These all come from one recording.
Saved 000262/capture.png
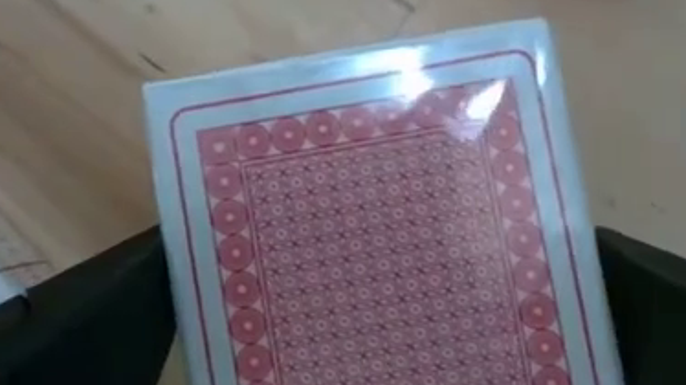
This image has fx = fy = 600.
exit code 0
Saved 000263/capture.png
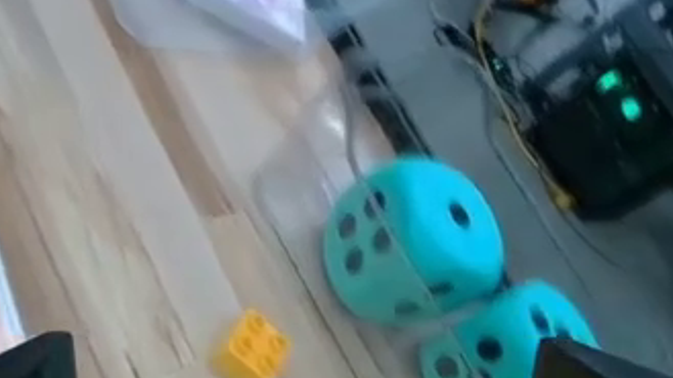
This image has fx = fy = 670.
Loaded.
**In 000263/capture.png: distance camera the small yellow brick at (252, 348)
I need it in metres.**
Looks like 0.339 meters.

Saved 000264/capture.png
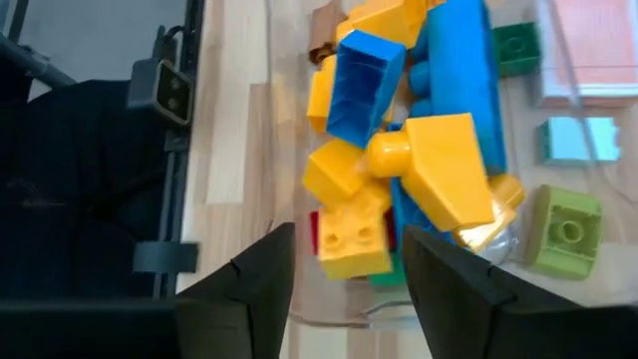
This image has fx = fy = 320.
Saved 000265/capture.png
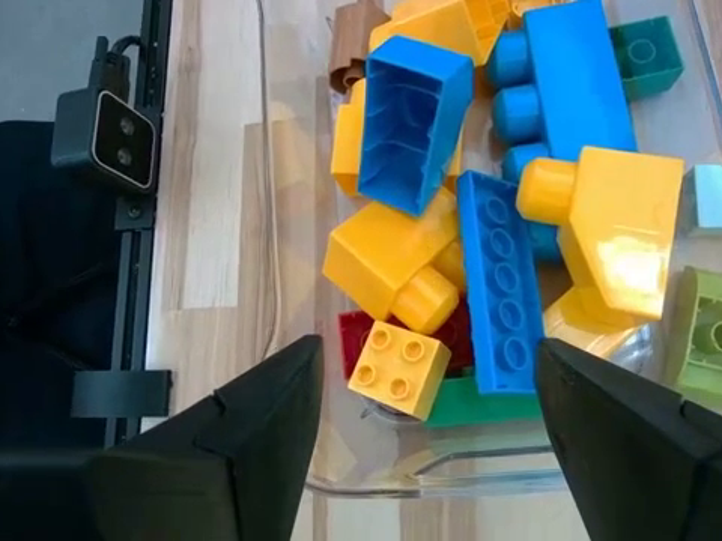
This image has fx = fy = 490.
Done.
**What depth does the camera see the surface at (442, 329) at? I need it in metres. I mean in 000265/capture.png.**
Somewhere near 0.230 meters.

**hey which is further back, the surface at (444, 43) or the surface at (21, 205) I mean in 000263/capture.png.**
The surface at (444, 43) sits farther back.

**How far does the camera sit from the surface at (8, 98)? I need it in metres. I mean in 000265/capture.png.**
Close to 1.437 meters.

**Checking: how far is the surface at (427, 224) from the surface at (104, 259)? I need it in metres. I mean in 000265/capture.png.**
Close to 0.468 meters.

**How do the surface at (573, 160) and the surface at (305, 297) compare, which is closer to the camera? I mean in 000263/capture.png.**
Looks like the surface at (305, 297).

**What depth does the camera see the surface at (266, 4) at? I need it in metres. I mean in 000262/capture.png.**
I'd estimate 0.096 meters.

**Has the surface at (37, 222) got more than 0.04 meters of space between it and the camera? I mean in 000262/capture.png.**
Yes.

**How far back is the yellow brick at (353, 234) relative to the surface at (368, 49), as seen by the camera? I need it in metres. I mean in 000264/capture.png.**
0.030 meters more distance.

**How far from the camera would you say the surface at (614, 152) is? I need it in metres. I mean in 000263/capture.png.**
I'd estimate 2.913 meters.

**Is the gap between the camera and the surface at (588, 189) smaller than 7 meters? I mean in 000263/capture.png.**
Yes.

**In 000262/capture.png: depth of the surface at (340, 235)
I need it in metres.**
Roughly 0.079 meters from the viewpoint.

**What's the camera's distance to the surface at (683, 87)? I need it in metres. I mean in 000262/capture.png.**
Its depth is about 0.100 meters.

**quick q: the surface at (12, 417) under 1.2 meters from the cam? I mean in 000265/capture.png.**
Yes.

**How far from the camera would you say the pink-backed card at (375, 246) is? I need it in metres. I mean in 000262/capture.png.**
It's about 0.080 meters away.

